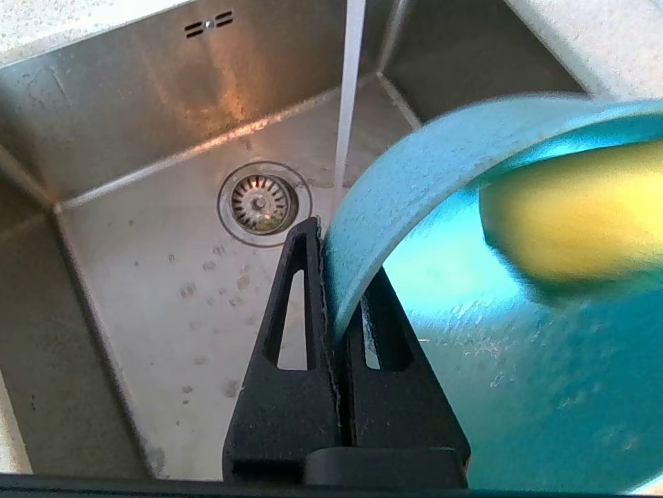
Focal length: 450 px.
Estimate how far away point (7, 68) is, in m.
0.386
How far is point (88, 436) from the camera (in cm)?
37.6
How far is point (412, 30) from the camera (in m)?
0.537
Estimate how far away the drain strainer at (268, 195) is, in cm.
57.9
